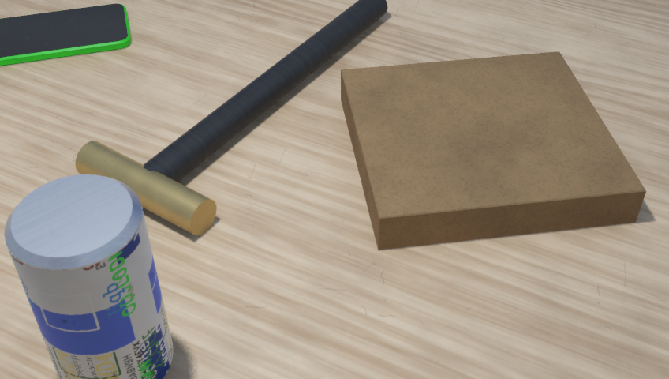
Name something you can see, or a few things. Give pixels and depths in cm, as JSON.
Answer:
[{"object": "box", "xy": [483, 151], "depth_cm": 57.8}, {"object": "hammer", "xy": [222, 126], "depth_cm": 61.4}, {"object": "can", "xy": [91, 279], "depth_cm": 38.9}]

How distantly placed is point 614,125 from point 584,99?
45 millimetres

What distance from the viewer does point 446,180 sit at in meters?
0.555

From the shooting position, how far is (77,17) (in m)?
0.756

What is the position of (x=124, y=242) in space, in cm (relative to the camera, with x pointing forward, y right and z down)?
(39.2, -10.0, 2.5)

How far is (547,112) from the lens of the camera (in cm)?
61.0

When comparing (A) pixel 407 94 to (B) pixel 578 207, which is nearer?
(B) pixel 578 207

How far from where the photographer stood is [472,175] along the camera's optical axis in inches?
21.99

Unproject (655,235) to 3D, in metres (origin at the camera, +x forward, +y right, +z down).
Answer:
(0.559, 0.218, 0.031)

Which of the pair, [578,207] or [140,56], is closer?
[578,207]

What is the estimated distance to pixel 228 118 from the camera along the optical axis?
61.9 cm

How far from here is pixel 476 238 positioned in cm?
55.5

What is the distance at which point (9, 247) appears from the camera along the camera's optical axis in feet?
1.279

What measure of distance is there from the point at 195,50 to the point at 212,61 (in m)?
0.024

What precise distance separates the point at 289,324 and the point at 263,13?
372mm

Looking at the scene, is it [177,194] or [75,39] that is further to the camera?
[75,39]

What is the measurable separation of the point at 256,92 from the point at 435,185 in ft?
0.567

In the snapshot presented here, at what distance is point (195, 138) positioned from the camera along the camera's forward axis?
59.9cm
